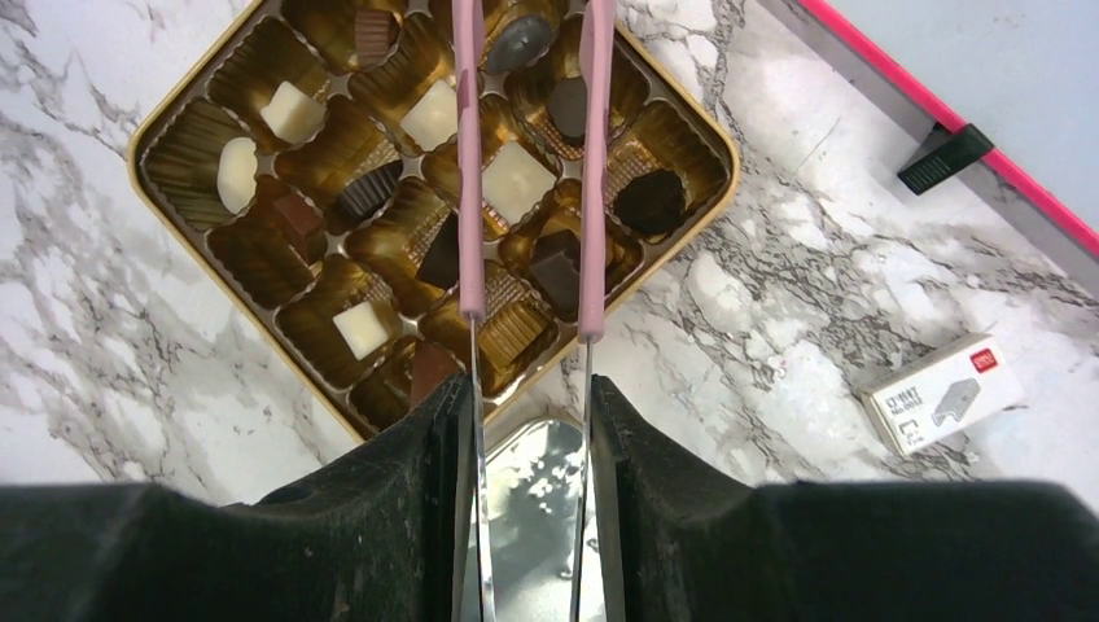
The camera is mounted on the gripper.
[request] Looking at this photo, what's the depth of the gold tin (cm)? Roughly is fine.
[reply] 24 centimetres
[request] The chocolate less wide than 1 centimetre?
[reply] No
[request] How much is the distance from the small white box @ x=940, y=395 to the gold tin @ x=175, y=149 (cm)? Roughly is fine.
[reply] 34 centimetres
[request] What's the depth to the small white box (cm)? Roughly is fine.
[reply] 23 centimetres
